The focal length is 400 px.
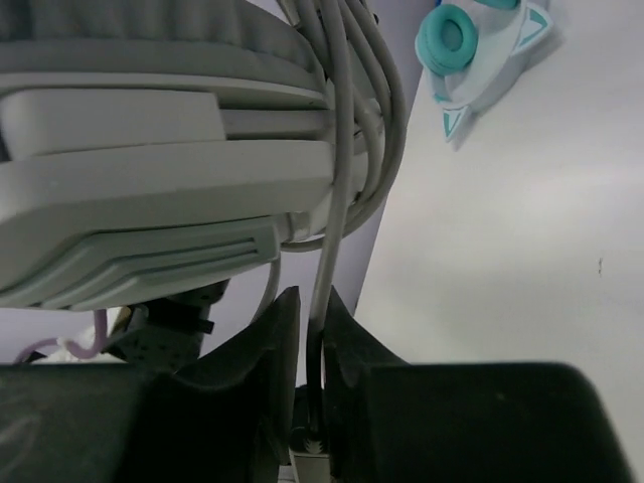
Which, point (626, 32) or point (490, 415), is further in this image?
point (626, 32)

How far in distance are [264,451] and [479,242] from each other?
1.315 ft

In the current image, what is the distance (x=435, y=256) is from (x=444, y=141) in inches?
6.68

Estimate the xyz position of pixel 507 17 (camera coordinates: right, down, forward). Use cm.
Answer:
(22.4, -27.7, 48.0)

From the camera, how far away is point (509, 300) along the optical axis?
365 mm

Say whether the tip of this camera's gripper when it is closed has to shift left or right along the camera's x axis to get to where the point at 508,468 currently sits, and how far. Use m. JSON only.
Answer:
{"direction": "right", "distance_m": 0.019}

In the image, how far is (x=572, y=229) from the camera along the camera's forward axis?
1.044ft

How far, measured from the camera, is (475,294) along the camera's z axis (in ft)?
1.36

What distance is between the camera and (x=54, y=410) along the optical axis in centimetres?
3.1

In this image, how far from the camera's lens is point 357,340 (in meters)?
0.09

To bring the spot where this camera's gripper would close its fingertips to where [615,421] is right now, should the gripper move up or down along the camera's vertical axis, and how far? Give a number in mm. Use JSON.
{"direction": "down", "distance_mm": 94}

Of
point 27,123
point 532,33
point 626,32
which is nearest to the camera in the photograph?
point 27,123

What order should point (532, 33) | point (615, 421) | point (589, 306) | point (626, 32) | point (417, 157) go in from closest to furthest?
point (615, 421) → point (589, 306) → point (626, 32) → point (532, 33) → point (417, 157)

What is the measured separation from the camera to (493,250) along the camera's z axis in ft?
1.32

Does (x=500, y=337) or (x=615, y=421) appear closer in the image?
(x=615, y=421)

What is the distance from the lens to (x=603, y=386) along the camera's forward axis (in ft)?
0.87

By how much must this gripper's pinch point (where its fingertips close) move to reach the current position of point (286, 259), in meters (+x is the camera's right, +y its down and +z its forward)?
(-0.064, 0.008, 0.586)

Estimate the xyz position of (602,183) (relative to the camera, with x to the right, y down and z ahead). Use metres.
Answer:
(0.214, -0.047, 0.303)

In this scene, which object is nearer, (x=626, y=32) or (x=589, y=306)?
(x=589, y=306)

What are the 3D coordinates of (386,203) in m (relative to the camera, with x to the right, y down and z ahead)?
(0.110, -0.071, 0.697)

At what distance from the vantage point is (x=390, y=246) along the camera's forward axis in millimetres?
637

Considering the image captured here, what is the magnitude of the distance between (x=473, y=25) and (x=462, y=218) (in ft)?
0.90

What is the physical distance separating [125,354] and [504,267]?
34.0 centimetres

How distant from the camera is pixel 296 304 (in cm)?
13.2

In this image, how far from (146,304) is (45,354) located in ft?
0.84

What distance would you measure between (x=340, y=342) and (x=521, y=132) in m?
0.40

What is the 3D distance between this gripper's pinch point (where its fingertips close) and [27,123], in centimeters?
10.0
